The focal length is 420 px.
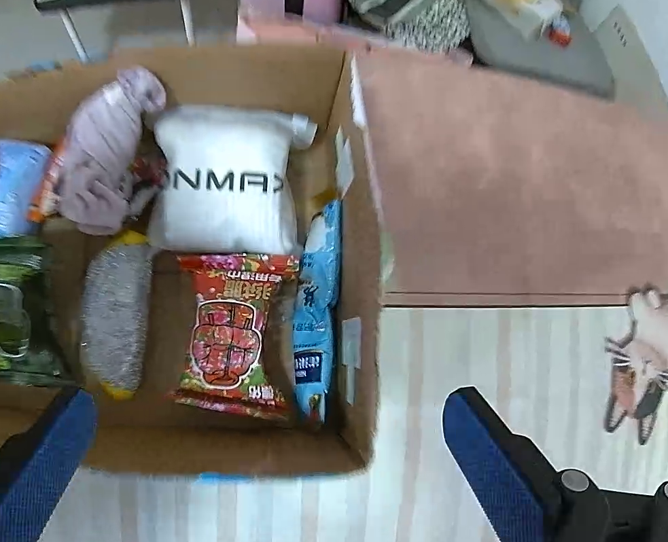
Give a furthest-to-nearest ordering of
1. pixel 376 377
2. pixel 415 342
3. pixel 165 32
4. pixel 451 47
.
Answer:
1. pixel 165 32
2. pixel 451 47
3. pixel 415 342
4. pixel 376 377

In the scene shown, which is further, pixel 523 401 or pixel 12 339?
pixel 523 401

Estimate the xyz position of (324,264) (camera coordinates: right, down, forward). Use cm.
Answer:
(-0.7, -0.5, 29.8)

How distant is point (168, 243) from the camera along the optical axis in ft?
0.903

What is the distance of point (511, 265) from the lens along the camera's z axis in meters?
0.363

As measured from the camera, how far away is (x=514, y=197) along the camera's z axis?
1.234ft

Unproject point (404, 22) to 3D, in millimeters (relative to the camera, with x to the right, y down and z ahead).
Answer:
(182, -562, 830)

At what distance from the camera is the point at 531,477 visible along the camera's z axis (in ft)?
0.249

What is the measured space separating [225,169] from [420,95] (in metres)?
0.222

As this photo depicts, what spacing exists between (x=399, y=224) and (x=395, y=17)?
2.344ft

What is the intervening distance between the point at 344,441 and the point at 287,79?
254mm

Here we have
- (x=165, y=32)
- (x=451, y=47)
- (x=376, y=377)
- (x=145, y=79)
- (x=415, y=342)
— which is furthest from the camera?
(x=165, y=32)

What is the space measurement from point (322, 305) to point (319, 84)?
0.162m

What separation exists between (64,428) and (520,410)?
361 mm

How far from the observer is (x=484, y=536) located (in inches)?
12.39

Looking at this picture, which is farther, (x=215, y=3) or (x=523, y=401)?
(x=215, y=3)

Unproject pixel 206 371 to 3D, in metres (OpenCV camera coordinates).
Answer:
(-0.086, 0.069, 0.270)

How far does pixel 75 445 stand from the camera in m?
0.086

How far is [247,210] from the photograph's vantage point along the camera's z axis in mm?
274

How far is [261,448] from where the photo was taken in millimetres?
240

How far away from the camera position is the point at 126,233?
0.289m

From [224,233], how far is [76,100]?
0.541ft

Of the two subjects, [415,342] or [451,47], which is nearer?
[415,342]
